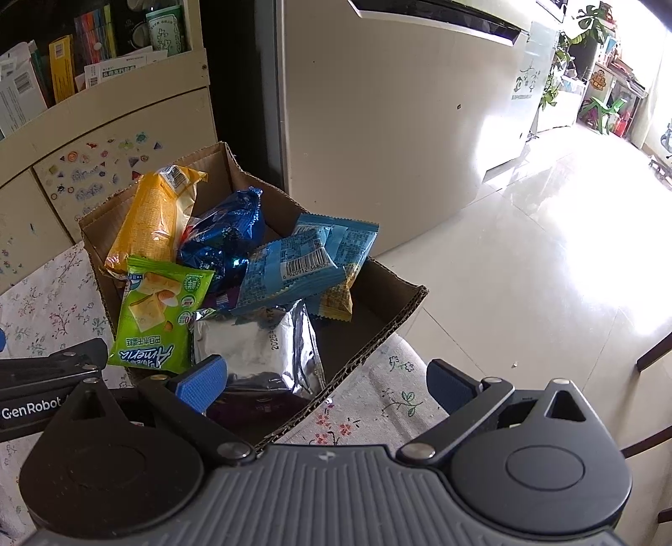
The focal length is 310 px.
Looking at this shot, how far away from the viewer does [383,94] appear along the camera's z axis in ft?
1.255

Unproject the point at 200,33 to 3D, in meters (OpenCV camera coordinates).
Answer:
(-0.163, -0.328, 0.280)

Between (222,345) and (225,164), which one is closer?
(222,345)

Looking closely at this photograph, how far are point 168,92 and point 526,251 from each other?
946mm

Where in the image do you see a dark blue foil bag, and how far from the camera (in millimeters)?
[227, 239], 203 millimeters

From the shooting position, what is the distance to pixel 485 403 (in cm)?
7.3

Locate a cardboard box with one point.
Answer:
[378,331]

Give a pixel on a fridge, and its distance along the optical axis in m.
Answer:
(399, 105), 0.413 m

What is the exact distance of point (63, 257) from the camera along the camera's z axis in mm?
341

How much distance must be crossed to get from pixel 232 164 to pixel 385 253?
47.4 centimetres

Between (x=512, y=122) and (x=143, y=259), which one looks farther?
(x=512, y=122)

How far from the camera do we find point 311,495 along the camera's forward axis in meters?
0.045

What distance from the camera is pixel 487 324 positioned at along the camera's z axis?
0.635m

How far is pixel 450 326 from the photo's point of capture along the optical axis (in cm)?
62.7

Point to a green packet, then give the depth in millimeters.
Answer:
(155,315), 187 millimeters

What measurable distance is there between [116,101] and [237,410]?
0.382 metres

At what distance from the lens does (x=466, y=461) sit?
1.99 inches

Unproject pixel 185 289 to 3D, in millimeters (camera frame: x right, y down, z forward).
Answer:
(-96, 2, 196)

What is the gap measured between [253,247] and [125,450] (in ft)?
0.624

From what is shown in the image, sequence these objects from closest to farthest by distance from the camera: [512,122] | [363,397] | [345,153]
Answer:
[363,397] → [345,153] → [512,122]

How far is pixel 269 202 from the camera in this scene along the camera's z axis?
1.039 ft

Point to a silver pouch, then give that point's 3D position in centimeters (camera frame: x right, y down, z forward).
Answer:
[256, 348], at (-4.2, 3.7, 18.0)

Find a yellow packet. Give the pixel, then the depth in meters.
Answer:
(147, 222), 0.213 meters
